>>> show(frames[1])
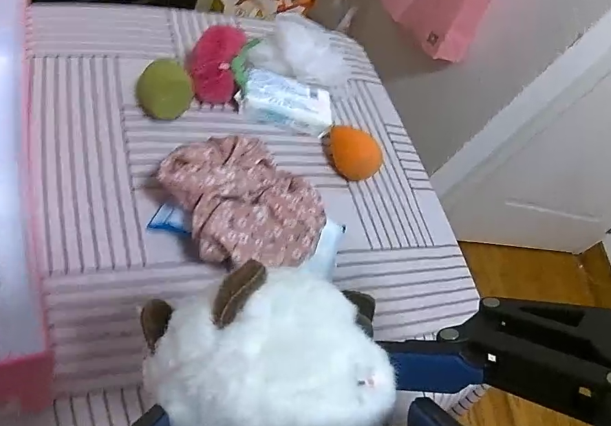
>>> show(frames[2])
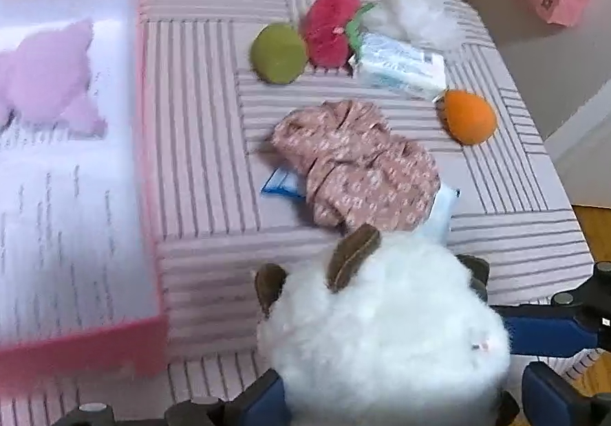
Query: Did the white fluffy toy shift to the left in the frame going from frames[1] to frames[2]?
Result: No
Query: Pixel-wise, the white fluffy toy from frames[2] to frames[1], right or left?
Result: Left
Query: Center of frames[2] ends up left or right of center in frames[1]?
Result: Left
